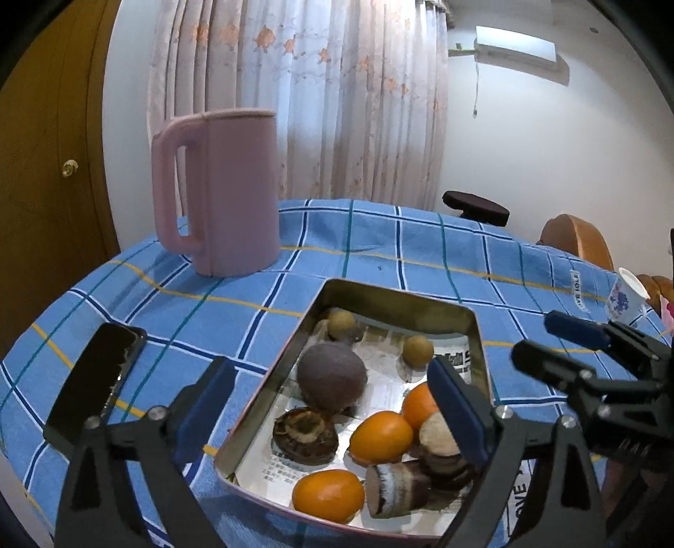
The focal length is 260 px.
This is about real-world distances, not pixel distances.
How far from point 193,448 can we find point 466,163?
2.711 metres

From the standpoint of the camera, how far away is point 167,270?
1.003ft

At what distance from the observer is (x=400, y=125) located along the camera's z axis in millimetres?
1497

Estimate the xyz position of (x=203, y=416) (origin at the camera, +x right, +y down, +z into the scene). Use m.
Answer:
(-0.045, 0.046, 0.076)

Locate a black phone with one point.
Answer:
(95,380)

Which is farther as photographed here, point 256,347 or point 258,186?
point 258,186

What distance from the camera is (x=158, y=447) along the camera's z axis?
5.1 centimetres

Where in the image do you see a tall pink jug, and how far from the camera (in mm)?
(223, 190), 265 mm

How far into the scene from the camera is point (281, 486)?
122mm

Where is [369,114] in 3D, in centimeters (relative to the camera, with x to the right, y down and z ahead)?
(22.5, -98.6, 121.3)

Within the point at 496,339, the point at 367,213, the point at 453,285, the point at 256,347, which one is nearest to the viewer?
the point at 256,347

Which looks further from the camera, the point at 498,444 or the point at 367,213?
the point at 367,213

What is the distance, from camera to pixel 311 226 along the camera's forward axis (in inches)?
16.23

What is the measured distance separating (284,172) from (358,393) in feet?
3.597

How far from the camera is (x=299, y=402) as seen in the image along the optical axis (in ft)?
0.585

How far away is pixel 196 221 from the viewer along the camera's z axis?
278 millimetres

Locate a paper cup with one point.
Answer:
[628, 295]

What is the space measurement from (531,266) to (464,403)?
42.1 cm

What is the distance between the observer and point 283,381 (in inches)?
7.50

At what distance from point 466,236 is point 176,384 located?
441 mm

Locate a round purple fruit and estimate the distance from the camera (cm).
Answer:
(332, 376), 15.5 cm

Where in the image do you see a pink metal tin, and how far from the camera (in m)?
(392, 295), 0.236 m
